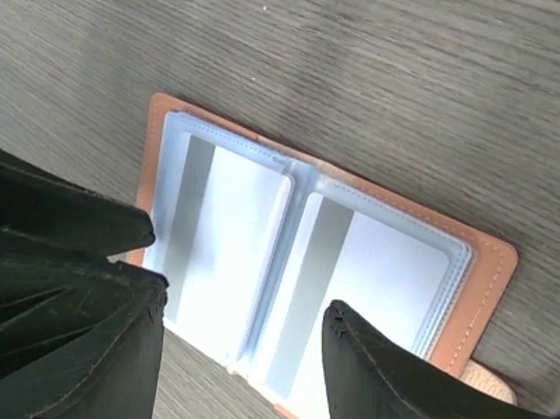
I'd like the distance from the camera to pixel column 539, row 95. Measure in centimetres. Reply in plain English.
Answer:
From where the picture was taken, pixel column 539, row 95 is about 15.9 centimetres away.
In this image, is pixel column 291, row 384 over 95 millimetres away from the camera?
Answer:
yes
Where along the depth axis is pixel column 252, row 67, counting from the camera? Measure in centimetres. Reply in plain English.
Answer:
Pixel column 252, row 67 sits 21.3 centimetres from the camera.
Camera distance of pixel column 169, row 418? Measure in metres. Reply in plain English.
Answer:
Pixel column 169, row 418 is at a depth of 0.276 metres.
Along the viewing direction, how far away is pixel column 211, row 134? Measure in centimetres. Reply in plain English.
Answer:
Along the camera's viewing axis, pixel column 211, row 134 is 22.2 centimetres out.
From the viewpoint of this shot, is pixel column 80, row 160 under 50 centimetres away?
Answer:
yes
